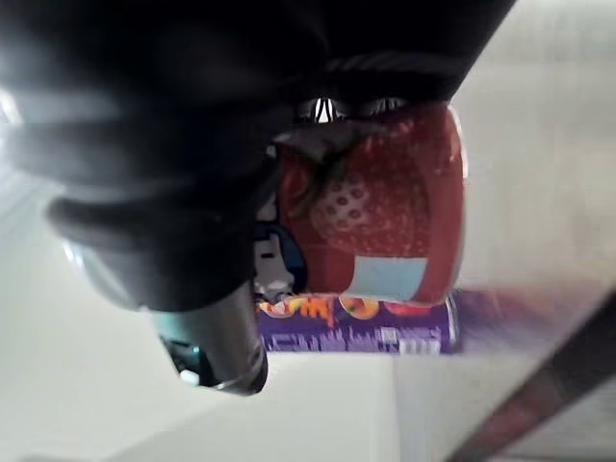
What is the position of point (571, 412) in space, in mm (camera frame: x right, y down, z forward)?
(158, 99, 166)

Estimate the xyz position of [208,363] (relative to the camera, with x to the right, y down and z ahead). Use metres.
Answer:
(-0.027, 0.035, 0.085)

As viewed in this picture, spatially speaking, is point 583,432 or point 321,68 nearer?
point 321,68

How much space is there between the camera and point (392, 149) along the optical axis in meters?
0.083

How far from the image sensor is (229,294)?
7.5 cm

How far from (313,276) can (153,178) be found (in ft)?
0.178

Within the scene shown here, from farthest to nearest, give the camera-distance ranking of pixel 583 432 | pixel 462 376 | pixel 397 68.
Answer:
1. pixel 462 376
2. pixel 583 432
3. pixel 397 68

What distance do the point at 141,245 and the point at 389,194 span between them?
0.214 ft

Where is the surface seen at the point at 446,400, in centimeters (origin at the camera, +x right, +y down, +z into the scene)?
(12.8, 13.9, 25.6)

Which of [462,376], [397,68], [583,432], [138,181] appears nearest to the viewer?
[138,181]

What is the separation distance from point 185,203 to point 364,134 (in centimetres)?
5.4

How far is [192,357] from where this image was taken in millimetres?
83

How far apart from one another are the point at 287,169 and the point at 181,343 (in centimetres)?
5.6

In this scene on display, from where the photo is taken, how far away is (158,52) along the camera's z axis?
0.043 m

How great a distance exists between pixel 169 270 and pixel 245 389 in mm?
54

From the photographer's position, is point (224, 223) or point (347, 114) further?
point (347, 114)

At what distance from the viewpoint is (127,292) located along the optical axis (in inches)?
2.72

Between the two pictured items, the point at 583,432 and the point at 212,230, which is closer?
the point at 212,230

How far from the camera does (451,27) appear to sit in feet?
0.213

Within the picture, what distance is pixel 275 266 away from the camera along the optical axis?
0.090 m

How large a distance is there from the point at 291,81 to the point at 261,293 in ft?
0.200

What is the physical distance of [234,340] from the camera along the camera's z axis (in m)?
0.084

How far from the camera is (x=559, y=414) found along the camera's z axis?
0.171 metres
